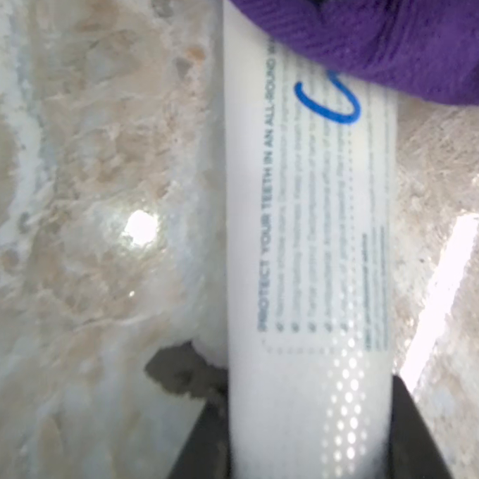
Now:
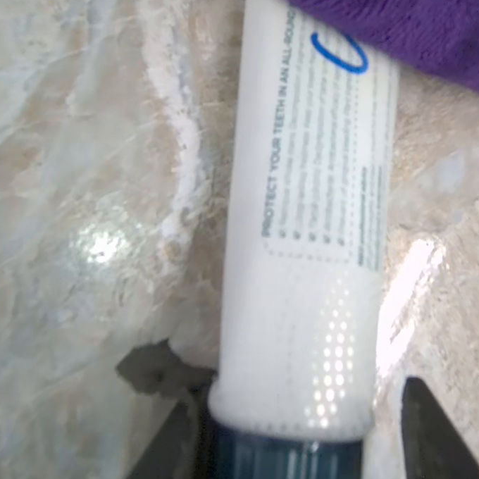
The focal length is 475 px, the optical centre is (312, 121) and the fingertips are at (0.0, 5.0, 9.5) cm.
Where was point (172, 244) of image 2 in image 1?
[9, 253]
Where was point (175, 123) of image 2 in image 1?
[13, 122]
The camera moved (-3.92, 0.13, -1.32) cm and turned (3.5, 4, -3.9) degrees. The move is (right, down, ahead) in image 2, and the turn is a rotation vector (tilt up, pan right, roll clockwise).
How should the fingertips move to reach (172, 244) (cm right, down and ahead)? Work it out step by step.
In image 1: (9, 253)
Lens distortion: small
With the camera's turn undone = (9, 253) rotated by (-3.5, -4, 3.9) degrees = (-56, 269)
Parallax in x = -56 - 172 = -228 px
Pixels from centre = -56 - 312 = -368 px
Depth = (focal length * move right - pixels from centre * move ahead) / parallax = (475 * (-3.92) - (-368) * (-1.32)) / (-228) = (-1862 - 485.76) / (-228) = -2347.76 / (-228) = 10.3 cm
Right of the camera ~ -3.0 cm
Down from the camera ~ 2.5 cm
Offset = (right, down, depth) - fingertips = (-3.0, 2.5, 10.3) - (0.0, 5.0, 9.5) = (-3.0, -2.5, 0.8) cm
Is that point where the fingertips would close? no
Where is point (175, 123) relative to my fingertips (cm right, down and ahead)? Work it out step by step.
In image 1: (13, 122)
Lens distortion: small
With the camera's turn undone = (13, 122) rotated by (-3.5, -4, 3.9) degrees = (-36, 129)
Parallax in x = -36 - 175 = -211 px
Pixels from centre = -36 - 312 = -348 px
Depth = (focal length * move right - pixels from centre * move ahead) / parallax = (475 * (-3.92) - (-348) * (-1.32)) / (-211) = (-1862 - 459.36) / (-211) = -2321.36 / (-211) = 11.0 cm
Right of the camera = (x - centre x) * depth / focal length = (175 - 312) * 11.0 / 475 = -3.2 cm
Down from the camera = (y - centre y) * depth / focal length = (123 - 121) * 11.0 / 475 = 0.0 cm
Offset = (right, down, depth) - fingertips = (-3.2, 0.0, 11.0) - (0.0, 5.0, 9.5) = (-3.2, -5.0, 1.5) cm
Is that point where the fingertips would close? no
